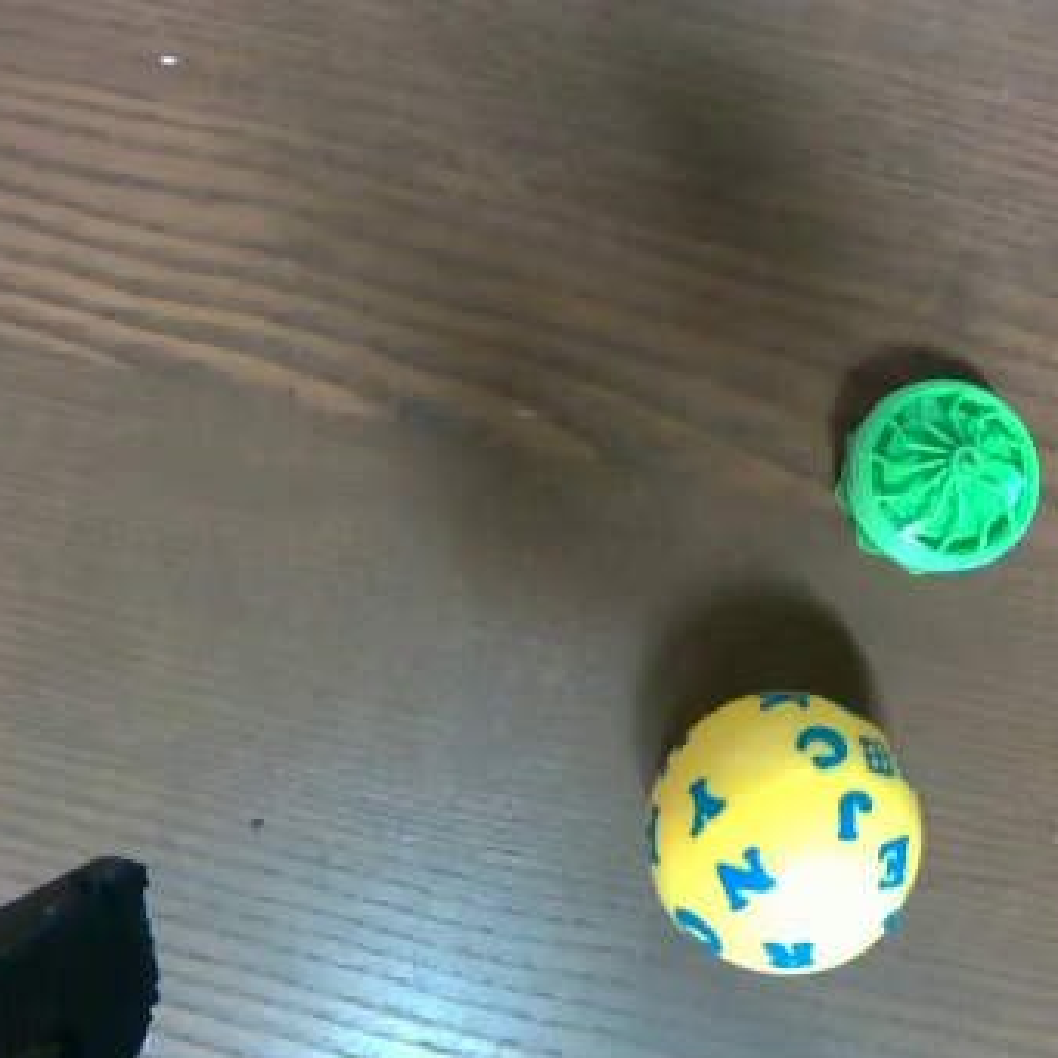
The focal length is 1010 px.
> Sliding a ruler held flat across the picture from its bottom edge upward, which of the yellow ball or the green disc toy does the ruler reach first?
The yellow ball.
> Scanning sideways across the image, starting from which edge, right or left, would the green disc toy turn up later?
Left.
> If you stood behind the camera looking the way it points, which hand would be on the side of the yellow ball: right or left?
Right.
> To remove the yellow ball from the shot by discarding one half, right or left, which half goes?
Right.
